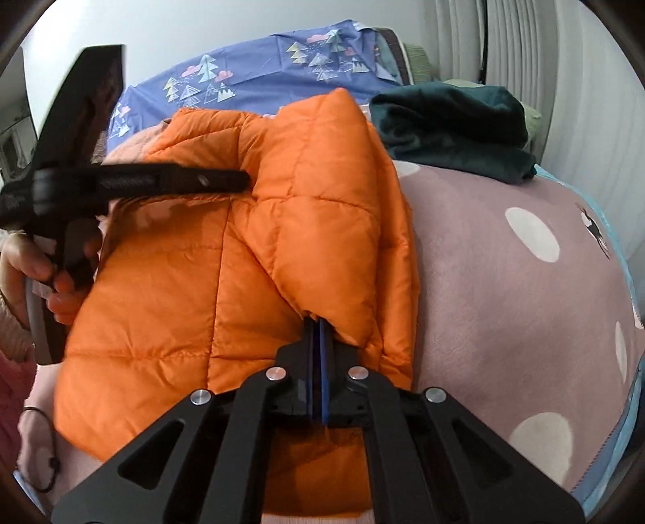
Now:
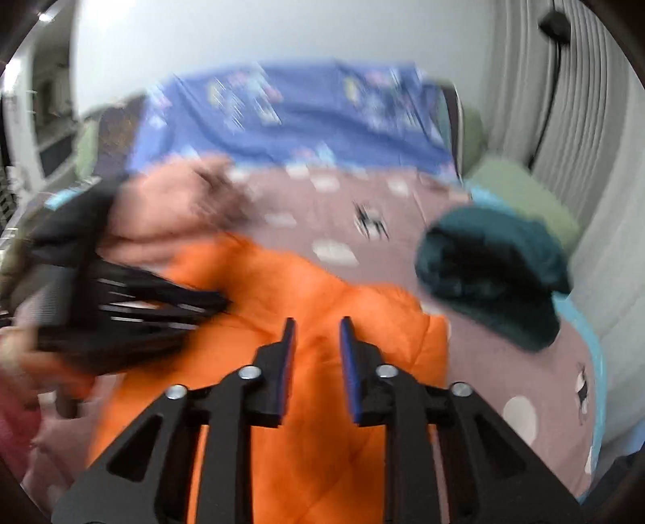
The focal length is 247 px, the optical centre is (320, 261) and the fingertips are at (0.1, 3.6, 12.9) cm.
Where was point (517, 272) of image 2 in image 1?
[465, 110]
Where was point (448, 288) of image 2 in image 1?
[406, 143]
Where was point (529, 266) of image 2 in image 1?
[474, 100]
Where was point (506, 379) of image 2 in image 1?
[497, 197]
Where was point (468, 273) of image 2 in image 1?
[423, 132]
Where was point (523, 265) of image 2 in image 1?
[468, 101]
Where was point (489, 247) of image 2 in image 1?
[428, 95]
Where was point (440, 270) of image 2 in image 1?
[394, 129]
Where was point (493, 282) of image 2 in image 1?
[450, 135]
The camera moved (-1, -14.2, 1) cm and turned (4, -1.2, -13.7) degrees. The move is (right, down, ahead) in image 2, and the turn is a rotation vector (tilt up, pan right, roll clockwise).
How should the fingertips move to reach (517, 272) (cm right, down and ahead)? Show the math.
In image 1: (465, 110)
Lens distortion: too large to triangulate
Estimated depth ≈ 22.6 cm
Right of the camera ≈ 23.6 cm
Down from the camera ≈ 1.3 cm
From the fingertips = (right, down, depth) − fingertips = (23.6, 1.3, 22.6) − (0.1, 3.6, 12.9) = (23.5, -2.3, 9.7) cm
Between the fingers? no
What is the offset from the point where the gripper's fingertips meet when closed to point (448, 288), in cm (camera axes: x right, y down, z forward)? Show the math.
In image 1: (406, 143)
Lens distortion: too large to triangulate
Estimated depth ≈ 28.8 cm
Right of the camera ≈ 16.6 cm
Down from the camera ≈ 3.5 cm
From the fingertips = (right, down, depth) − fingertips = (16.6, 3.5, 28.8) − (0.1, 3.6, 12.9) = (16.5, -0.1, 15.9) cm
Between the fingers? no
